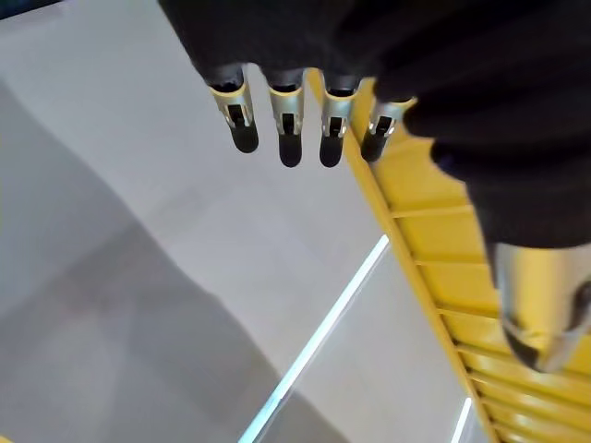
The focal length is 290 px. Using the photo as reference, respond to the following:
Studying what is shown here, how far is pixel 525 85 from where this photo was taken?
6.6cm

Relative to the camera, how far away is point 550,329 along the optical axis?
124mm

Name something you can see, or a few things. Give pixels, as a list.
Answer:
- grey wall (138, 278)

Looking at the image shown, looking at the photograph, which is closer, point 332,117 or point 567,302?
point 567,302

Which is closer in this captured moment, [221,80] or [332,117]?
[221,80]

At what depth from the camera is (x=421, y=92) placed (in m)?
0.067

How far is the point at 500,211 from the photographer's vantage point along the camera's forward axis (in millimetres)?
81

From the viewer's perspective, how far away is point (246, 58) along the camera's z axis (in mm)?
79

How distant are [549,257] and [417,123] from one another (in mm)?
56

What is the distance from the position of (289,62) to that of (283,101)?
3.09 inches

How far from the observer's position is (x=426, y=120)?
0.073 metres

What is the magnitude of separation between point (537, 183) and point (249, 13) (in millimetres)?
88

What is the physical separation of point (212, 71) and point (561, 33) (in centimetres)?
10.4

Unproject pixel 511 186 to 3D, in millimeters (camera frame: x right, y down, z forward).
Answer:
(61, -15, 85)

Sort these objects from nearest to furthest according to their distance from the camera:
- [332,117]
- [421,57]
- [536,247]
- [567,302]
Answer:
[421,57] → [536,247] → [567,302] → [332,117]

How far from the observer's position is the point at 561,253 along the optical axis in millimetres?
92

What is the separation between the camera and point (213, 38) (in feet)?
0.242

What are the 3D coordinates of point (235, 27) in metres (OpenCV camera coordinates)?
(-0.016, -0.051, 0.070)
